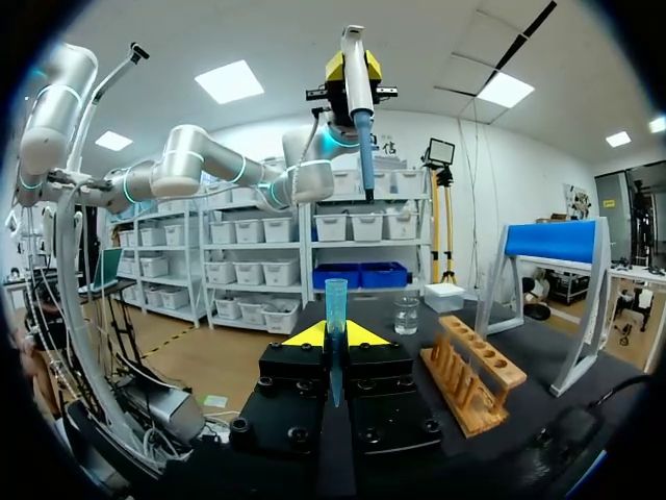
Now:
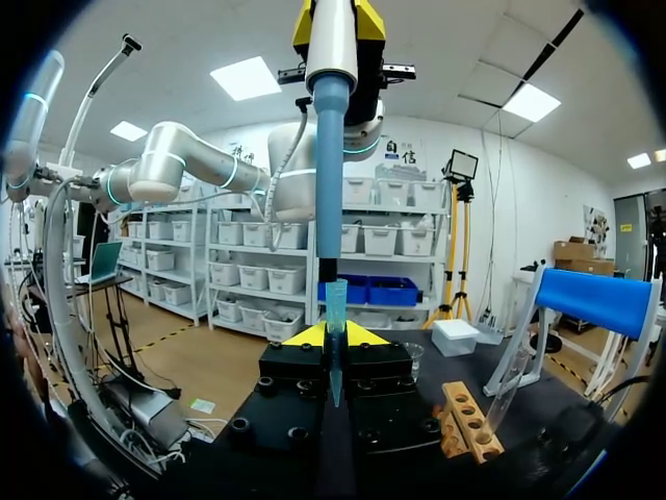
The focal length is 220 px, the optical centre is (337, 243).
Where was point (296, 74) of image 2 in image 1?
[319, 94]
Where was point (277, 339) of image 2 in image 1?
[277, 330]
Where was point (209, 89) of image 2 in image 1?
[194, 93]
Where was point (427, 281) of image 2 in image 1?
[415, 263]
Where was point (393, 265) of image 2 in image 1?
[382, 249]
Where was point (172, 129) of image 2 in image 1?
[190, 130]
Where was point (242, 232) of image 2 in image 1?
[235, 231]
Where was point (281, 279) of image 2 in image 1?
[276, 272]
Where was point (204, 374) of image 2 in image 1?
[212, 371]
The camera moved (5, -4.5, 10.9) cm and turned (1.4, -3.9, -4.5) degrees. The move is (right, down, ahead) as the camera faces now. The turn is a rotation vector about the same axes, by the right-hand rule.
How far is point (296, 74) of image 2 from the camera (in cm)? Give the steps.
In image 1: (319, 94)
Lens distortion: too large to triangulate
Estimated depth ≈ 17.0 cm
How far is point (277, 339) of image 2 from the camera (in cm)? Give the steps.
In image 1: (277, 330)
Lens distortion: too large to triangulate
Estimated depth ≈ 181.1 cm
